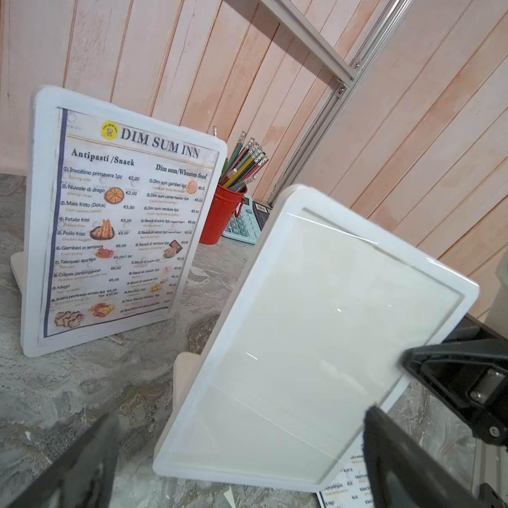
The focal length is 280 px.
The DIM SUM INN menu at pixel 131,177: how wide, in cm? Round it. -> around 13 cm
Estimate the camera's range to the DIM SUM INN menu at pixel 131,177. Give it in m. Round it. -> around 0.24 m
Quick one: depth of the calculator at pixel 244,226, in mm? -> around 632 mm
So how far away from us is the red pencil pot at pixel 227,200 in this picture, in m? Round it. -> around 0.49 m
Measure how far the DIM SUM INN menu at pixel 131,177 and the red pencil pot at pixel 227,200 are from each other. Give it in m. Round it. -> around 0.26 m
